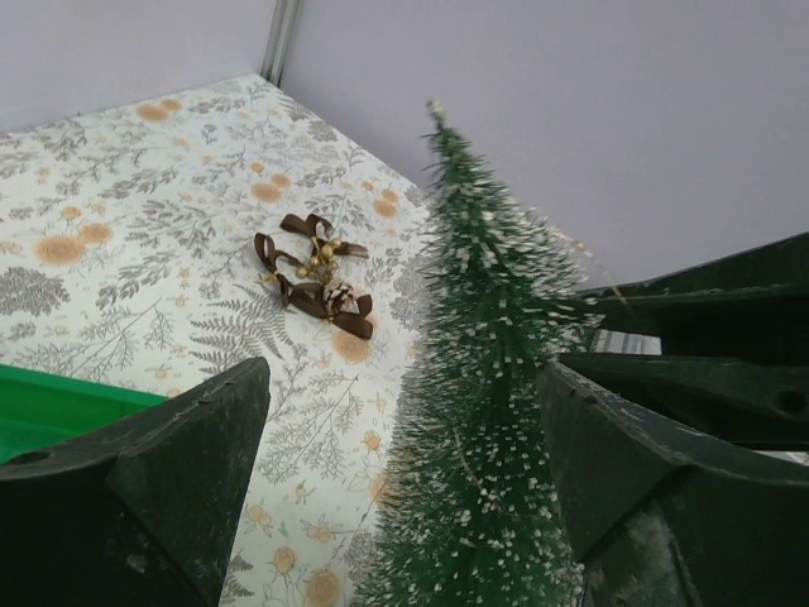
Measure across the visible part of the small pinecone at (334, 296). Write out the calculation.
Physical size ≈ 3.7 cm
Edge pixels: (322, 298), (354, 295)
Apparent size = √((354 − 322)² + (298 − 295)²) = 32 px
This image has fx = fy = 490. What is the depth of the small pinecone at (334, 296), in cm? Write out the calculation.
Depth = focal length × physical size / apparent size = 490 × 3.7 / 32 = 56.7 cm
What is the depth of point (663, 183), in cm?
71.2
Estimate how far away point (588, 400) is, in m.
0.108
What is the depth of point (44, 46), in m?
0.544
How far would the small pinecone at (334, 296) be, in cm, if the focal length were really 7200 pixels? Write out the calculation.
Depth = focal length × physical size / apparent size = 7200 × 3.7 / 32 = 832.5 cm
